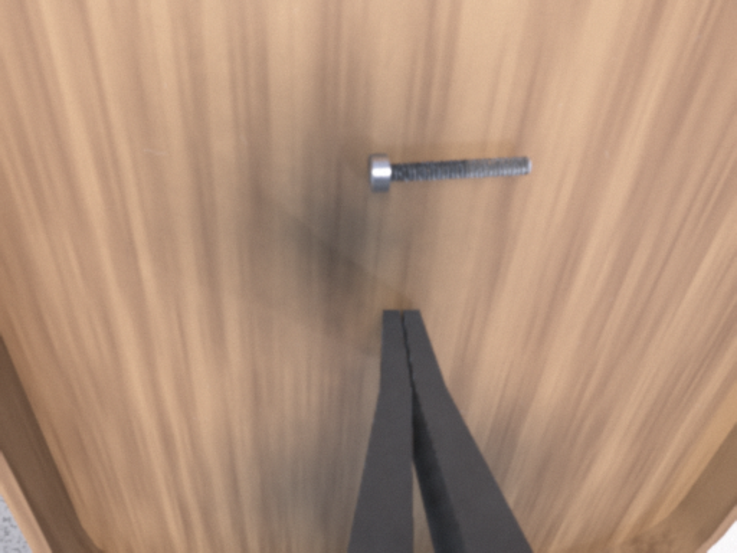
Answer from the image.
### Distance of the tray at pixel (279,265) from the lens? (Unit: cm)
About 11.2 centimetres.

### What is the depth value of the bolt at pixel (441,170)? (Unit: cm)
Its depth is about 9.7 centimetres.

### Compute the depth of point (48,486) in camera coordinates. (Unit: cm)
13.6 centimetres, roughly.

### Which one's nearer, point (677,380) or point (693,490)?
Point (677,380) is nearer the lens.

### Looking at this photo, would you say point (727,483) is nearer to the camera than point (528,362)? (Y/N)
N

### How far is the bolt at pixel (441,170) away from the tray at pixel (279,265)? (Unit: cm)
Roughly 4.1 centimetres.

